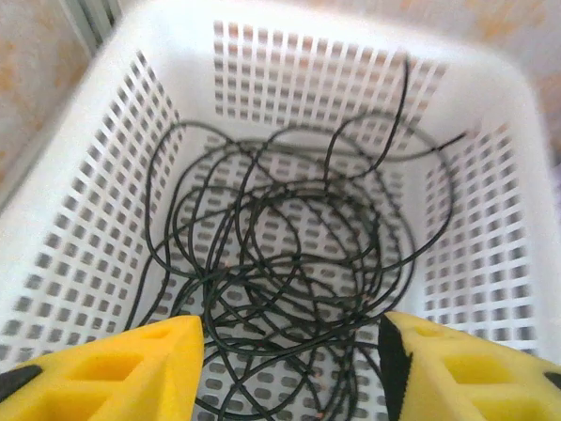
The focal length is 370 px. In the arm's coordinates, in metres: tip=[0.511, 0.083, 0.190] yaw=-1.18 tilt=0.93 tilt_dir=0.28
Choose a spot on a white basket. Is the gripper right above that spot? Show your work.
White basket: at (243, 64)
Going straight down, the gripper lands at: (257, 362)
Offset right in the image ≈ -0.018 m
Offset up in the image ≈ 0.199 m
Image right, in the arm's axes = (cos(yaw), sin(yaw)) = (cos(-1.18), sin(-1.18)) = (0.381, -0.925)
Image up, in the arm's axes = (-sin(yaw), cos(yaw)) = (0.925, 0.381)
Move = offset right × image right + offset up × image up = -0.018 × (0.381, -0.925) + 0.199 × (0.925, 0.381) = (0.177, 0.092) m
New position = tip + move = (0.511, 0.083) + (0.177, 0.092) = (0.688, 0.175) m
Length of the move = √(0.177² + 0.092²) = 0.199 m
Lined up (within 0.02 m)? 0.199 ≥ 0.02, so no
